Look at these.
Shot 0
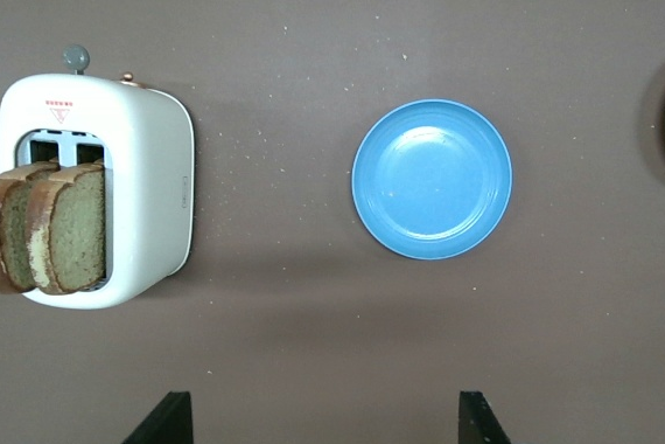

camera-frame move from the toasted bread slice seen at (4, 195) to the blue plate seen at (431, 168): 36.8 cm right, 5.0 cm up and 22.2 cm forward
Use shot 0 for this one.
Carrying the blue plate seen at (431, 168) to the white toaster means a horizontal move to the left in the frame.
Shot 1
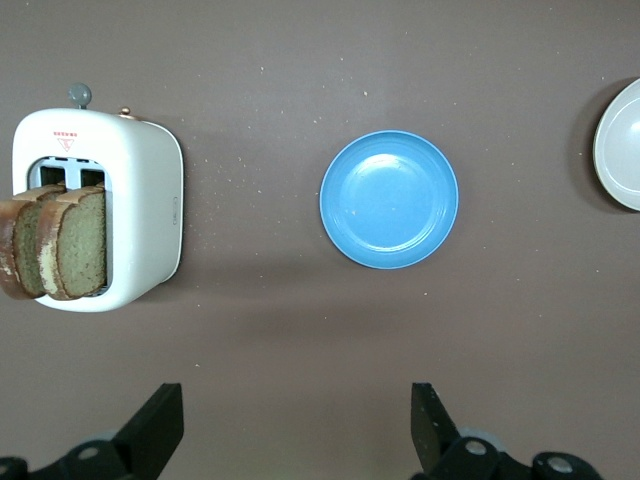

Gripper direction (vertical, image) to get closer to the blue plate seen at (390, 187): up.
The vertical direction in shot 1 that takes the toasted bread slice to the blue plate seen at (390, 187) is up.
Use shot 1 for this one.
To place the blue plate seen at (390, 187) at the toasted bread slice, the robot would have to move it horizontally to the left in the image.
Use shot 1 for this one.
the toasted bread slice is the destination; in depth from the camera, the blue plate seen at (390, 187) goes closer
